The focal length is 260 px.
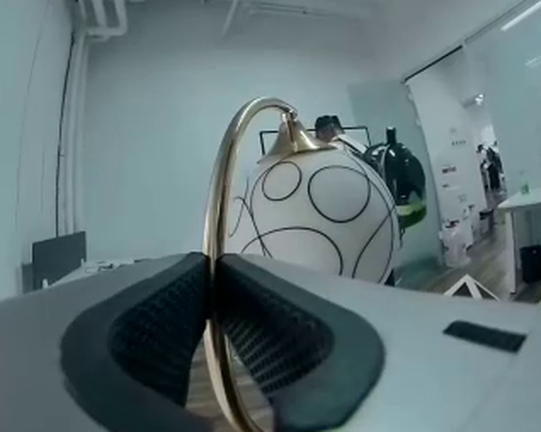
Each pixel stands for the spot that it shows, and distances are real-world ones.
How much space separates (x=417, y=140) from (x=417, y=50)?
3.801 feet

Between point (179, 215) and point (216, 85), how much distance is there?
50.85 inches

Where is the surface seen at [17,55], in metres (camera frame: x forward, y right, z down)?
(0.674, -1.187, -0.682)

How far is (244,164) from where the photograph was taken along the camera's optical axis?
240.5cm

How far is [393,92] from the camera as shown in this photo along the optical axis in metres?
3.173

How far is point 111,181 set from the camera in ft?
5.984

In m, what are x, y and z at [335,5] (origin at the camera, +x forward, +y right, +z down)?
(2.614, 1.004, -2.584)

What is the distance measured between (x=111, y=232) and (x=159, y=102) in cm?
120.5

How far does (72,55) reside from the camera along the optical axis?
135.1cm

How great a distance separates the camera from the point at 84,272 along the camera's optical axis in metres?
1.419

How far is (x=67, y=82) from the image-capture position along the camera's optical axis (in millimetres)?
1362

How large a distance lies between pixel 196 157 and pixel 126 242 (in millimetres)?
936

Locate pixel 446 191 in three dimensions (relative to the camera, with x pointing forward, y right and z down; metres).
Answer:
(3.180, 2.264, -0.187)

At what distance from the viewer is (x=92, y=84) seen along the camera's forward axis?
1.673m

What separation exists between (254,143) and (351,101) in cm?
140.4

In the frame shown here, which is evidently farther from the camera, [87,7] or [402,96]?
[402,96]

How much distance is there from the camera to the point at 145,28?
6.091 feet

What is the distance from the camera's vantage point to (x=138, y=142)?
1909mm

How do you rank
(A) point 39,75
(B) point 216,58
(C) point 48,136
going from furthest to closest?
1. (B) point 216,58
2. (C) point 48,136
3. (A) point 39,75

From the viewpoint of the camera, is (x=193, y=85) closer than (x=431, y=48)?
Yes

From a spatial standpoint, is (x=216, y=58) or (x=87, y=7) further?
(x=216, y=58)

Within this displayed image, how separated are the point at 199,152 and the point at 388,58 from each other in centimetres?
294.0

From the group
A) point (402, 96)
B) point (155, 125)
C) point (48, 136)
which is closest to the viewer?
point (48, 136)
